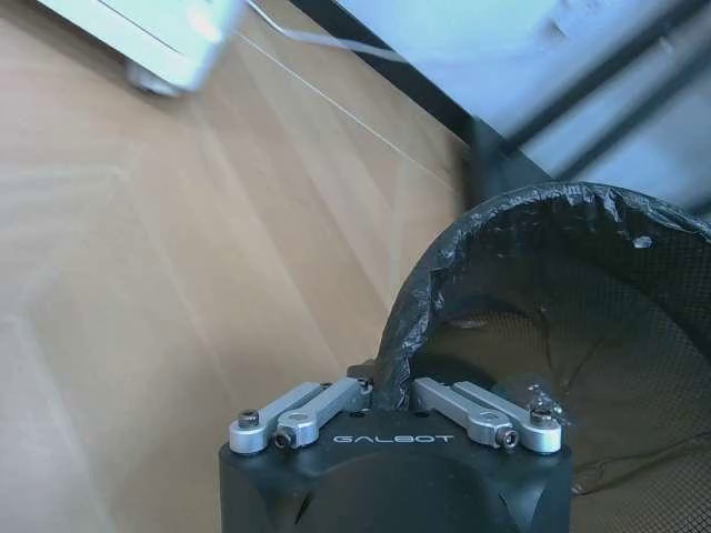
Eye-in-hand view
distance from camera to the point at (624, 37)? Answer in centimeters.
90.7 centimeters
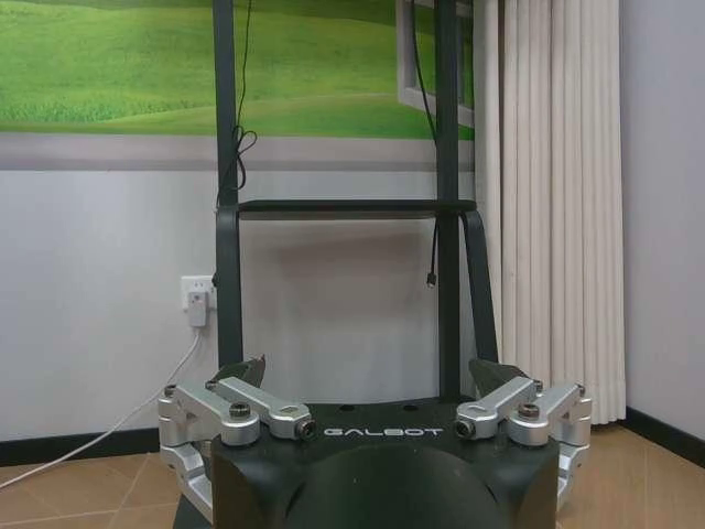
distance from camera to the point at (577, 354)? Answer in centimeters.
110.5 centimeters
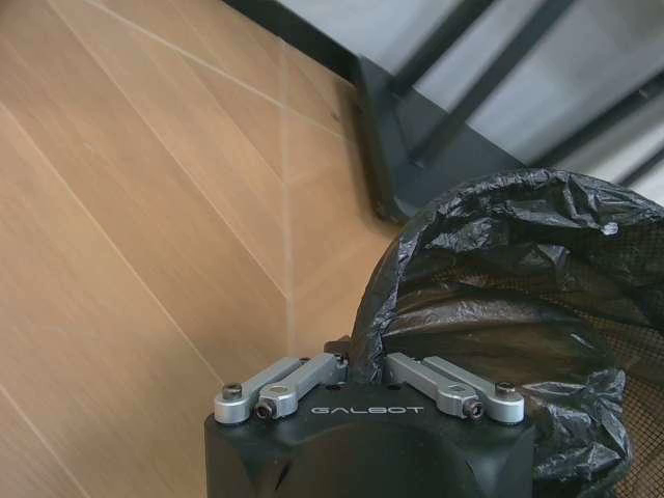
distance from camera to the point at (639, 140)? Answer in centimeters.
106.5 centimeters
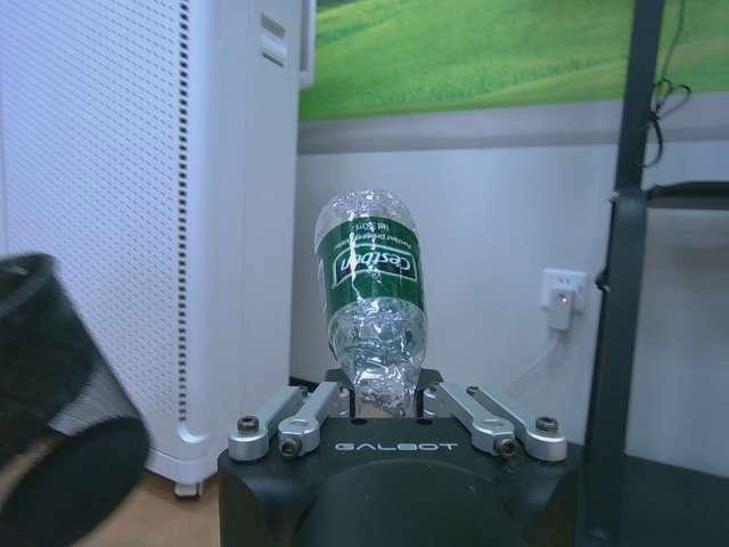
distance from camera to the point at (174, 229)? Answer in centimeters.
71.6 centimeters
